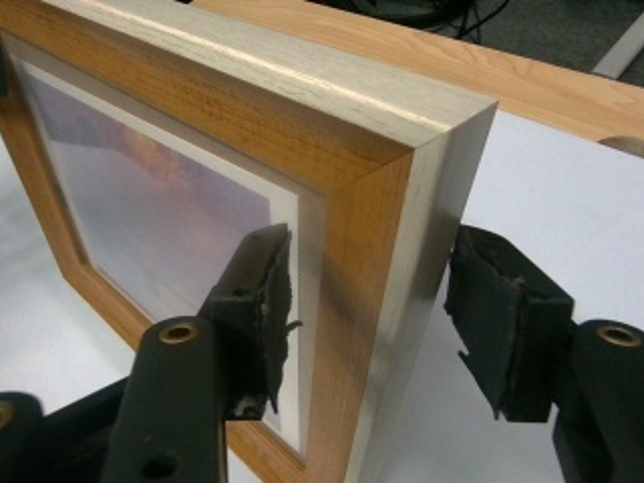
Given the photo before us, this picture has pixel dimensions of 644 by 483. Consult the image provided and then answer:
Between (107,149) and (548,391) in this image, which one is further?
(107,149)

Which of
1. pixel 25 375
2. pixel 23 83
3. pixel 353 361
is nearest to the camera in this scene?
pixel 353 361

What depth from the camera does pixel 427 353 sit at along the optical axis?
240mm

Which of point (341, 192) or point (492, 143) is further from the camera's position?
point (492, 143)

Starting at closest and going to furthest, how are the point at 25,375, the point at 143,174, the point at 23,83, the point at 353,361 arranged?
the point at 353,361 < the point at 143,174 < the point at 23,83 < the point at 25,375

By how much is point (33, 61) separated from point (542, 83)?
14.77 inches

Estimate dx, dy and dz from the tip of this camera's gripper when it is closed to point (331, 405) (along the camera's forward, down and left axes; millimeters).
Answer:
(3, 37, 8)

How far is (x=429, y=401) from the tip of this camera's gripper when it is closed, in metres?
0.143

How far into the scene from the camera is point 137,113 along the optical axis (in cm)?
13.7

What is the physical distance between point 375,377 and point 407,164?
49 mm

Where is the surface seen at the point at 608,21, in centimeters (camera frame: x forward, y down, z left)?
(137.0, -70.3, -91.4)

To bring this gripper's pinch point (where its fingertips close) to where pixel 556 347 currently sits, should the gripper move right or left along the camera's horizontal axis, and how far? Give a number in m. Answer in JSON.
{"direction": "right", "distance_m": 0.028}

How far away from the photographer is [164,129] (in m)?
0.126

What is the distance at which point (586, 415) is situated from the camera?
6.3 centimetres

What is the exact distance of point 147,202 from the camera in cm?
17.1

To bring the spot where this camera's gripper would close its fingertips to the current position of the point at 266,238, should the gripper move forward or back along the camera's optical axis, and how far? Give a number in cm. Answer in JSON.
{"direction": "back", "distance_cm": 2.3}

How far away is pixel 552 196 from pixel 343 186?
0.254 meters

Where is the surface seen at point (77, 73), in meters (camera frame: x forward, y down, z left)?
(0.161, -0.062, 0.090)

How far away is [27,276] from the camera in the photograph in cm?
32.6

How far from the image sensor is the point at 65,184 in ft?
0.749

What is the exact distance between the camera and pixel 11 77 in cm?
20.4

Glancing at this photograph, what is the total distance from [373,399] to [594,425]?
1.86 inches

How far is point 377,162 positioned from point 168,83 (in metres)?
0.062

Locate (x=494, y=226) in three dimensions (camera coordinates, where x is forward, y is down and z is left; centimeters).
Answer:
(28.0, -1.0, -11.1)

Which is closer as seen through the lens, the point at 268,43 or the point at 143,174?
the point at 268,43

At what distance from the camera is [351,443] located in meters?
0.116
